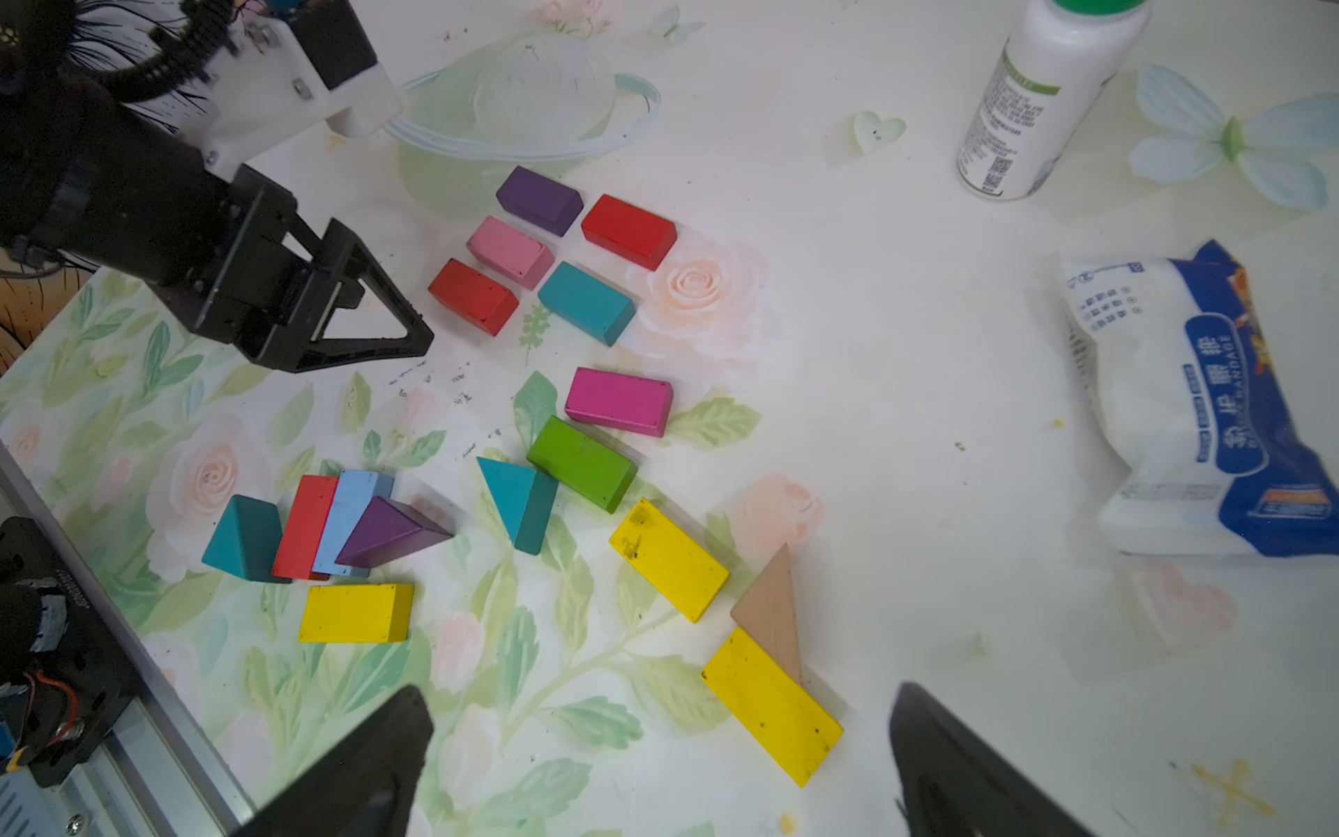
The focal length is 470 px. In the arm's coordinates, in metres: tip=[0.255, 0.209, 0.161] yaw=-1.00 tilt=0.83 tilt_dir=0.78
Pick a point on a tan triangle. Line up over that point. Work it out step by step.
Tan triangle: pixel (764, 612)
Spot straight below the gripper: (721, 654)
Error right in the picture ≈ 0.022 m
Error up in the picture ≈ 0.017 m
Picture right, in the arm's axes = (cos(yaw), sin(yaw)) = (cos(-1.00), sin(-1.00)) = (0.540, -0.841)
Picture up, in the arm's axes = (-sin(yaw), cos(yaw)) = (0.841, 0.540)
Move = error right × picture right + error up × picture up = 0.022 × (0.540, -0.841) + 0.017 × (0.841, 0.540) = (0.026, -0.009) m
New position = tip + move = (0.255, 0.209) + (0.026, -0.009) = (0.281, 0.200) m
Length of the move = √(0.026² + (-0.009)²) = 0.028 m
Lined up before moving (within 0.02 m)? 0.028 ≥ 0.02, so no
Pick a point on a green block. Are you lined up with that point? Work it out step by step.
Green block: pixel (597, 472)
Spot straight below the gripper: (721, 654)
Error right in the picture ≈ -0.066 m
Error up in the picture ≈ 0.085 m
Picture right, in the arm's axes = (cos(yaw), sin(yaw)) = (cos(-1.00), sin(-1.00)) = (0.540, -0.841)
Picture up, in the arm's axes = (-sin(yaw), cos(yaw)) = (0.841, 0.540)
Move = error right × picture right + error up × picture up = -0.066 × (0.540, -0.841) + 0.085 × (0.841, 0.540) = (0.036, 0.101) m
New position = tip + move = (0.255, 0.209) + (0.036, 0.101) = (0.291, 0.310) m
Length of the move = √(0.036² + 0.101²) = 0.107 m
Lined up (within 0.02 m)? 0.107 ≥ 0.02, so no
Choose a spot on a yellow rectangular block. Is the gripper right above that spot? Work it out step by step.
Yellow rectangular block: pixel (351, 612)
Spot straight below the gripper: (721, 654)
Error right in the picture ≈ -0.209 m
Error up in the picture ≈ 0.015 m
Picture right, in the arm's axes = (cos(yaw), sin(yaw)) = (cos(-1.00), sin(-1.00)) = (0.540, -0.841)
Picture up, in the arm's axes = (-sin(yaw), cos(yaw)) = (0.841, 0.540)
Move = error right × picture right + error up × picture up = -0.209 × (0.540, -0.841) + 0.015 × (0.841, 0.540) = (-0.100, 0.184) m
New position = tip + move = (0.255, 0.209) + (-0.100, 0.184) = (0.155, 0.393) m
Length of the move = √((-0.100)² + 0.184²) = 0.209 m
Lined up (within 0.02 m)? 0.209 ≥ 0.02, so no
